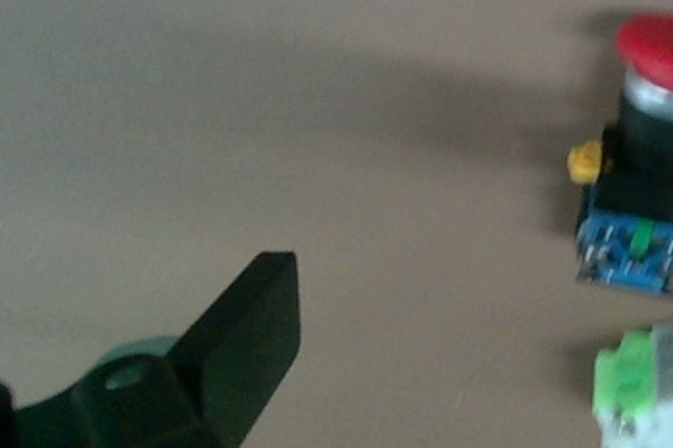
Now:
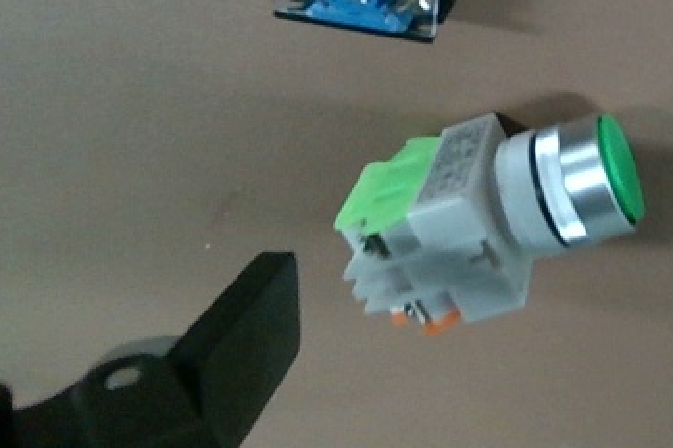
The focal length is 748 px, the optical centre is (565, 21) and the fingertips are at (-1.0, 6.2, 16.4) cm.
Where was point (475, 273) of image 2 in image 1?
out of view
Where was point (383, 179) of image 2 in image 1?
[618, 368]
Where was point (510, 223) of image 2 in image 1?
out of view
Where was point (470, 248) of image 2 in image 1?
out of view
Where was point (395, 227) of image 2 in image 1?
[645, 417]
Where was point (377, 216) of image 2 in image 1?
[628, 403]
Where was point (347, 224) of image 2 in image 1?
[602, 404]
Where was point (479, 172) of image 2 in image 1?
out of view
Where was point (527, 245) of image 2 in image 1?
out of view
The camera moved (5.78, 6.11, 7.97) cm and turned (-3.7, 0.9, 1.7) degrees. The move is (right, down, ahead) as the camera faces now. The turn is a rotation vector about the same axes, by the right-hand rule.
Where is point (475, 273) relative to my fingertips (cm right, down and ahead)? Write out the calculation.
Same point in image 1: out of view, so can't triangulate
Depth by eye ≈ 15.3 cm
Right of the camera = (x − centre x) × depth ÷ focal length = (475 − 565) × 15.3 ÷ 748 = -1.8 cm
Down from the camera = (y − centre y) × depth ÷ focal length = (273 − 21) × 15.3 ÷ 748 = 5.2 cm
Offset = (right, down, depth) − fingertips = (-1.8, 5.2, 15.3) − (-1.0, 6.2, 16.4) = (-0.8, -1.0, -1.1) cm
Would closing now pinch that exact spot? maybe
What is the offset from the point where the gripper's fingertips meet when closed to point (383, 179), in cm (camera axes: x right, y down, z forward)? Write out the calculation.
Same point in image 1: (618, 368)
Lens distortion: small
Without the rotation = (618, 368) rotated by (3.7, -0.9, -1.7) degrees = (614, 309)
Shift in x = 614 − 383 = 231 px
Pixels from centre = 614 − 565 = 49 px
Depth = (focal length × move right − pixels from centre × move ahead) ÷ shift = (748 × 5.78 − 49 × 7.97) ÷ 231 = (4323.44 − 390.53) ÷ 231 = 3932.91 ÷ 231 = 17.0 cm
Right of the camera = (x − centre x) × depth ÷ focal length = (383 − 565) × 17.0 ÷ 748 = -4.1 cm
Down from the camera = (y − centre y) × depth ÷ focal length = (179 − 21) × 17.0 ÷ 748 = 3.6 cm
Offset = (right, down, depth) − fingertips = (-4.1, 3.6, 17.0) − (-1.0, 6.2, 16.4) = (-3.1, -2.6, 0.6) cm
Would closing now pinch that exact spot? no
